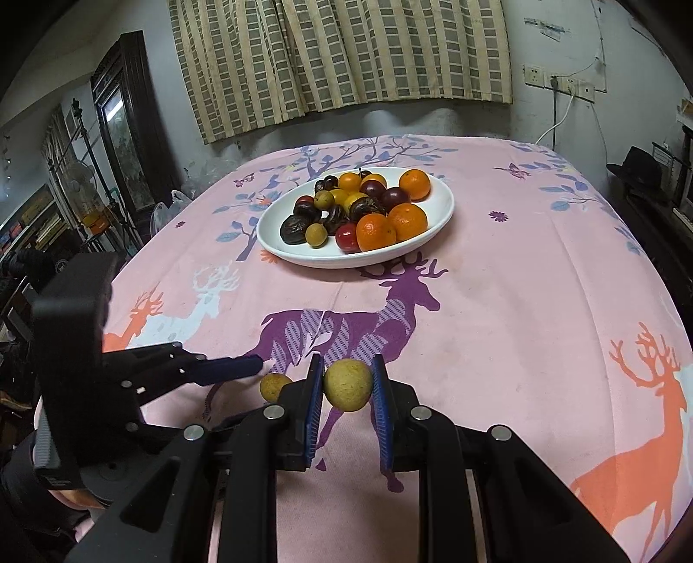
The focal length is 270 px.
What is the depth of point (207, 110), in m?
0.968
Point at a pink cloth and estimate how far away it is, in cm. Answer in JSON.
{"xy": [501, 323], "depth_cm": 19.2}
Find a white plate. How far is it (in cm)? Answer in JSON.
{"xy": [434, 206], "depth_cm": 32.2}
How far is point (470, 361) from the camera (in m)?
0.177
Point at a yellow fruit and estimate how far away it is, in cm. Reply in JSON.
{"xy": [347, 383], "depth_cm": 10.8}
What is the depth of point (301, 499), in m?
0.130
